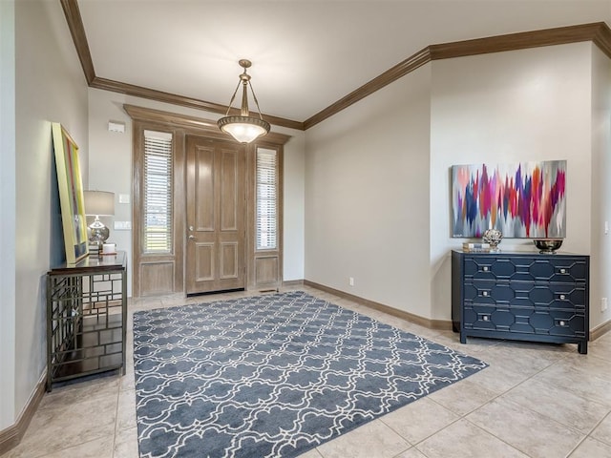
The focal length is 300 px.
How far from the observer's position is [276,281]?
557 cm

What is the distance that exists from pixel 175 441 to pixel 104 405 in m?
0.68

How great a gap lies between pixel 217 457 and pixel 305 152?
5.11 m

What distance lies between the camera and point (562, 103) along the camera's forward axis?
9.78 ft

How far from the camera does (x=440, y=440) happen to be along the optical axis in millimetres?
1603

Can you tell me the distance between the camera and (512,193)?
3.10 meters

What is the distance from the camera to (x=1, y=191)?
60.1 inches

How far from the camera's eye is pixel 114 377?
2.26 meters

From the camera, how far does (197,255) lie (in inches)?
191

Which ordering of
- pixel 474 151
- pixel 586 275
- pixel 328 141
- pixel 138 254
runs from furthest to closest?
pixel 328 141 → pixel 138 254 → pixel 474 151 → pixel 586 275

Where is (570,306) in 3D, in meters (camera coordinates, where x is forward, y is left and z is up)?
(2.68, -2.38, -0.70)

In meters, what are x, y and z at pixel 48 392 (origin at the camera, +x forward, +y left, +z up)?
(2.03, 1.75, -1.12)

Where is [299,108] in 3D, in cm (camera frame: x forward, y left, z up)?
(505, 11, 205)

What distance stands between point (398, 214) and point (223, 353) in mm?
2562

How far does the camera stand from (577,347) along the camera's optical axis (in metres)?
2.80

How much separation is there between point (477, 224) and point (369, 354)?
1819mm

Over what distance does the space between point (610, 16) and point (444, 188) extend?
2.07 m

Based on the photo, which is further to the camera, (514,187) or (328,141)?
(328,141)

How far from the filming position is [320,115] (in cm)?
525

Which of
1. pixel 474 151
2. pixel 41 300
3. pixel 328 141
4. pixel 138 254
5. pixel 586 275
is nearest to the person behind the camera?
pixel 41 300

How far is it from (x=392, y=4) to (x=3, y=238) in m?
3.31

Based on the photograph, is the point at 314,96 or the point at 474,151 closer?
the point at 474,151

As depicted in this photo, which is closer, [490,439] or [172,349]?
[490,439]
